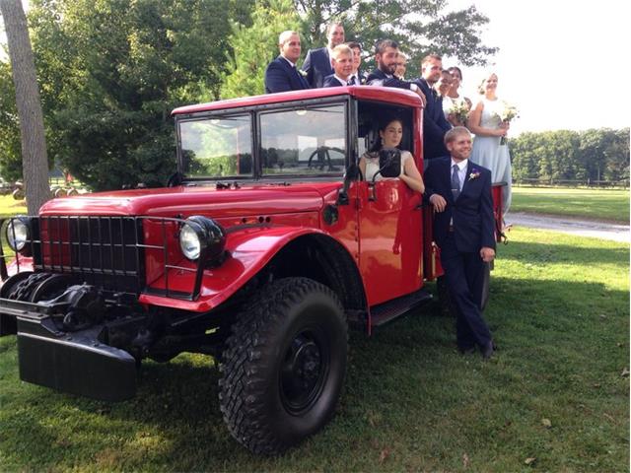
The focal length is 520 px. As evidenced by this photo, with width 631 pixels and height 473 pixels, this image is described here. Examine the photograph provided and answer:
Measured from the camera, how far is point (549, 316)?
5.48 m

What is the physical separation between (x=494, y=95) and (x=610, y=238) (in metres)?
7.60

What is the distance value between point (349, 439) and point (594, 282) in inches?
219

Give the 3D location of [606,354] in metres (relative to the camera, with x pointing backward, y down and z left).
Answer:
(-4.40, 1.00, -2.48)

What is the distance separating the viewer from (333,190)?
351 centimetres

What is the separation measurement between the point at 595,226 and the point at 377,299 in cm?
1310

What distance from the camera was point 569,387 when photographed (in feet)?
12.2

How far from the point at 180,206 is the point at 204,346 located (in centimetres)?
86

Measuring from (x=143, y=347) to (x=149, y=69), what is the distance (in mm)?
13432

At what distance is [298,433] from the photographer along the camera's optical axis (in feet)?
9.43

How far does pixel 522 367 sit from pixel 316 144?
2.38m

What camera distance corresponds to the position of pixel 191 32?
15.4m

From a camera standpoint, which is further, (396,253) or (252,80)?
(252,80)

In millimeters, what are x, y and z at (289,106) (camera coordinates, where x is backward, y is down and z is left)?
(-3742, -940, 189)

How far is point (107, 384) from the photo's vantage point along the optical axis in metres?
2.40

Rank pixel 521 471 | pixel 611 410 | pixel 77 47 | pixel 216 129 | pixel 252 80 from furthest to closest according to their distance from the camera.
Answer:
pixel 77 47 → pixel 252 80 → pixel 216 129 → pixel 611 410 → pixel 521 471

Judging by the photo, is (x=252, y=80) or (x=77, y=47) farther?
(x=77, y=47)

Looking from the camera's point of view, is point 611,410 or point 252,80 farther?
point 252,80

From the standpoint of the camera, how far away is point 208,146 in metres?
4.20

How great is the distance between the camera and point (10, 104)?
17.2 meters

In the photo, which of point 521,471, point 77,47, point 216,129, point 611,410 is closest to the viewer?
point 521,471

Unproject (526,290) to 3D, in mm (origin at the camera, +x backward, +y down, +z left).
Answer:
(-6715, 699, -2751)

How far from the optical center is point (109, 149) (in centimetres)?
1520
